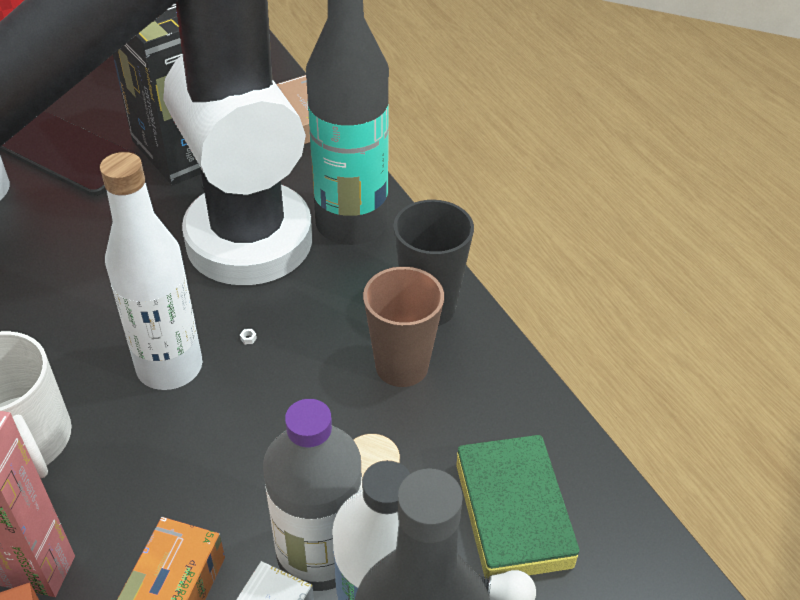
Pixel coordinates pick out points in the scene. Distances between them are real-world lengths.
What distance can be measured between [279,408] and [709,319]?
5.117 feet

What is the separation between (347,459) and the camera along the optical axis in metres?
0.672

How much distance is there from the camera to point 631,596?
2.464ft

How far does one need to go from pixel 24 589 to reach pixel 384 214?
493 millimetres

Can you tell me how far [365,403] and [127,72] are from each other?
441 mm

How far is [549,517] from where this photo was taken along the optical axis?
0.767m

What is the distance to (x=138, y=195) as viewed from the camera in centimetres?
74.3

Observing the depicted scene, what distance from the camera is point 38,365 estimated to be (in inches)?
32.64

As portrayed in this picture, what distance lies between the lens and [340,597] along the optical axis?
66.8cm

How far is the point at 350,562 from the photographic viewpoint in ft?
2.026

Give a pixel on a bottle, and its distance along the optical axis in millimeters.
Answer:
[309,490], 659 millimeters

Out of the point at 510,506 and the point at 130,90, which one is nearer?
the point at 510,506

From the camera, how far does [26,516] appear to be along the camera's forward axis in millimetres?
677

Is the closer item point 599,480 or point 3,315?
point 599,480

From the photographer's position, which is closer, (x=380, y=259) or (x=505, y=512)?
(x=505, y=512)

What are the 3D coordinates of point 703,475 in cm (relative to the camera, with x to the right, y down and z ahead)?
(59.1, 34.2, 192.4)

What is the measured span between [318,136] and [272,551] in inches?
15.10

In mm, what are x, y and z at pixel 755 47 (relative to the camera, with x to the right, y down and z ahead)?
(1070, -760, 2975)
